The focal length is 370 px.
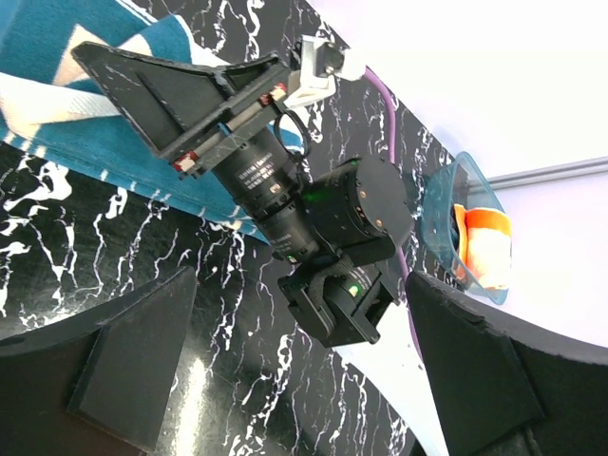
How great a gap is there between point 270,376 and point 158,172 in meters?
0.275

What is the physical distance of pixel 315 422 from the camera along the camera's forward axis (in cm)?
50.2

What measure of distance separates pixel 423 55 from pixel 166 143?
1.871ft

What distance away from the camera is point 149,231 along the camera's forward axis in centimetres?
36.6

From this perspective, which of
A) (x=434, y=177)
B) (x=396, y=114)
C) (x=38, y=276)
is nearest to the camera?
(x=38, y=276)

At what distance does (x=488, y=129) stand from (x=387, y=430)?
64.7 cm

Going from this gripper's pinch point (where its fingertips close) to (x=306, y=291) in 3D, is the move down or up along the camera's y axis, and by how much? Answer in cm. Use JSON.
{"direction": "down", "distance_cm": 2.8}

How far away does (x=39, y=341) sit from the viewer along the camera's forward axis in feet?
0.235

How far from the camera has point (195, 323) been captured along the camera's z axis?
0.391m

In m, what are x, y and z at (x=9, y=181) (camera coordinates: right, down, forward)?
(-0.233, -0.039, 0.289)

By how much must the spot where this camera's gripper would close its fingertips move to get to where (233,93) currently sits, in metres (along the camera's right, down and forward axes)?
(-0.044, -0.106, 0.083)

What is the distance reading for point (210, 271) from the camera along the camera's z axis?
0.410m

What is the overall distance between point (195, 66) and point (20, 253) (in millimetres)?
207

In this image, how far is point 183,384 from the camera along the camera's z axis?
37.5 centimetres

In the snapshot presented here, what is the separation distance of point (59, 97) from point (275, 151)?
176mm

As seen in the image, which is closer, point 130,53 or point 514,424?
point 514,424

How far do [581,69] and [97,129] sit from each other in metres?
0.732

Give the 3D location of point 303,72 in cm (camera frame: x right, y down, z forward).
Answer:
(-0.1, -11.5, 26.7)

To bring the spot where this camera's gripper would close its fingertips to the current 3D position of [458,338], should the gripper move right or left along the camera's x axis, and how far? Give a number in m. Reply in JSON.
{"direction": "right", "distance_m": 0.045}

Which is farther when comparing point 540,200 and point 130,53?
point 540,200

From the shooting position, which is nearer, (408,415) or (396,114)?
(408,415)

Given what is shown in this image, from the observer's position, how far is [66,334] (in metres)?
0.078

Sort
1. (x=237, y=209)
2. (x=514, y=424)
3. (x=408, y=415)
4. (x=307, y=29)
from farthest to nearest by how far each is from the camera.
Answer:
(x=307, y=29) → (x=237, y=209) → (x=408, y=415) → (x=514, y=424)

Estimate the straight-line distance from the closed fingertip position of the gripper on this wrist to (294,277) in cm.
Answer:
15.9

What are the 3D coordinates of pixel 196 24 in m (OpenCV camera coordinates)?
(-0.127, -0.241, 0.427)

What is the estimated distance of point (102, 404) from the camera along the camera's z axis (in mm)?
82

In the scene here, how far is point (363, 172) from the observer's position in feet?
0.781
